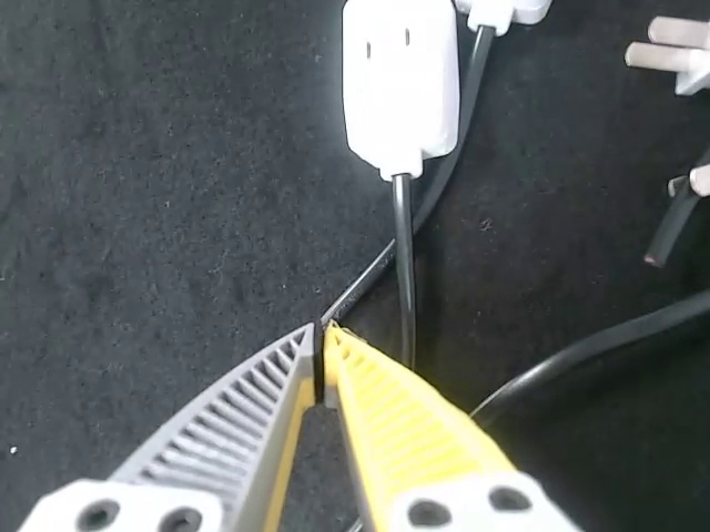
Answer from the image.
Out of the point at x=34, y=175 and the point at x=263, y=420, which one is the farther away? The point at x=34, y=175 is farther.
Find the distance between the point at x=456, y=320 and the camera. Its depth is about 14.4 cm.
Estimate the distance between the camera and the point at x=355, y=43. About 14.7 cm from the camera.
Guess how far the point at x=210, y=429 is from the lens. Estimated at 9.2 cm.
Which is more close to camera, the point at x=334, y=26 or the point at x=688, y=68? The point at x=688, y=68, by the look of it.
